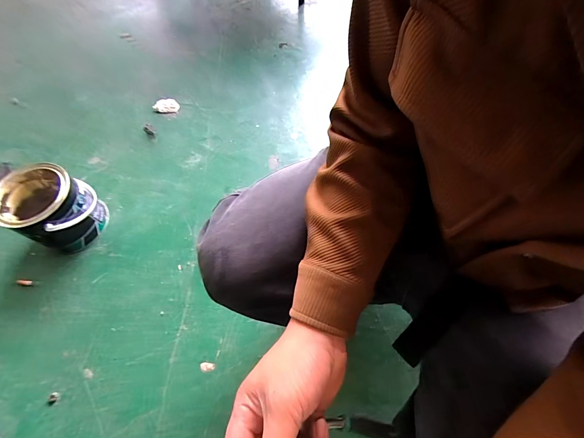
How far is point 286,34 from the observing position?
3.574 feet

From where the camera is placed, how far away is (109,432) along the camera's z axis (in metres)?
0.629

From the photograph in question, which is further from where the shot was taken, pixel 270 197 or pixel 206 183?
pixel 206 183

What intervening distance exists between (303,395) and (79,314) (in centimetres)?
69.5

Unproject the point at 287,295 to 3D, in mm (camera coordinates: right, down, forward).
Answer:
(-5, 98, 403)

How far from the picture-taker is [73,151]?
3.069 ft

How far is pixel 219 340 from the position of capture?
687 mm

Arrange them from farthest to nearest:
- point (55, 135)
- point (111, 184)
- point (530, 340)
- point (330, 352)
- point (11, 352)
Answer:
1. point (55, 135)
2. point (111, 184)
3. point (11, 352)
4. point (530, 340)
5. point (330, 352)

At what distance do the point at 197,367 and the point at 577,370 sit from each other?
0.629 meters

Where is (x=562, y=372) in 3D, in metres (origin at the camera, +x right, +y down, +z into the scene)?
(0.233, 0.132, 0.260)

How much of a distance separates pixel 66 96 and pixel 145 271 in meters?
0.684

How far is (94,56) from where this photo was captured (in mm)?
1079

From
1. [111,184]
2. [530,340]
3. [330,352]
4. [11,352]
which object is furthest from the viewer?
[111,184]

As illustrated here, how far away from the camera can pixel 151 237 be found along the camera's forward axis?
0.810 metres

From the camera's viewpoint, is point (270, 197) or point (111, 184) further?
point (111, 184)

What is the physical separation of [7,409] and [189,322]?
0.377m

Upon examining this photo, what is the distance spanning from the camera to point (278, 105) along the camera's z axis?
0.956 meters

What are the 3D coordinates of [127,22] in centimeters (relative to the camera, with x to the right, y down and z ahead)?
(-58.5, -70.3, 113.0)

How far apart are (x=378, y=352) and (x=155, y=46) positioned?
1.195m

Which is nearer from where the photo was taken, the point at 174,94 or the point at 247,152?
the point at 247,152

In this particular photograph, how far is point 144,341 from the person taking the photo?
695 mm

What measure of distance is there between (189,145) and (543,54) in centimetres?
89.0

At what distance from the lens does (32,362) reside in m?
0.698
